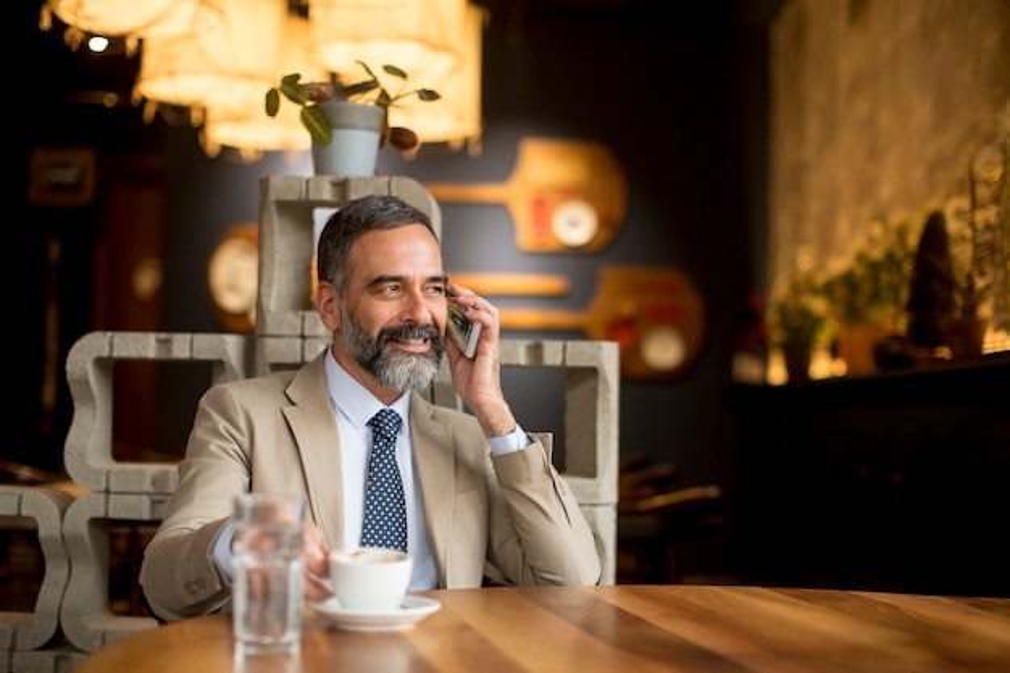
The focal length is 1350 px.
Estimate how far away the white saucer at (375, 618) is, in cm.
158.9
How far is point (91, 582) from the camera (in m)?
3.240
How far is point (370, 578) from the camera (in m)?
1.608
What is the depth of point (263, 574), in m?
1.460
